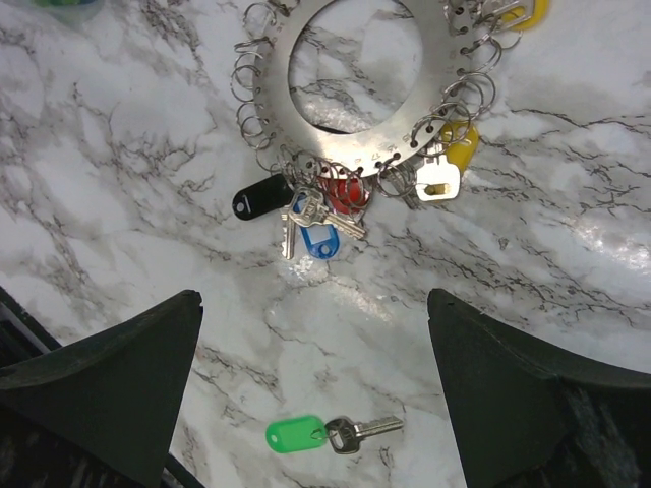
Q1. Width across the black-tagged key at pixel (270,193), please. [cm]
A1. Roughly 2.1 cm.

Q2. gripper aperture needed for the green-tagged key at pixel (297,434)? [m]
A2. 0.023 m, roughly.

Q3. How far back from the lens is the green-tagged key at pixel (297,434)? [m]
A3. The depth is 0.273 m.

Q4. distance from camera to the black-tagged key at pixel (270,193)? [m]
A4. About 0.267 m from the camera.

